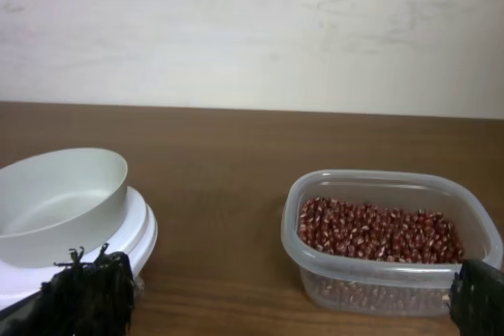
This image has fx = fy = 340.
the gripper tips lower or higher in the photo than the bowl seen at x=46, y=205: lower
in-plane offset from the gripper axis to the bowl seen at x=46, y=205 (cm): 23.9 to the left, 10.8 down
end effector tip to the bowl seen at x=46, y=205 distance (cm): 32.5
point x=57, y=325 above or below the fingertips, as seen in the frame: below
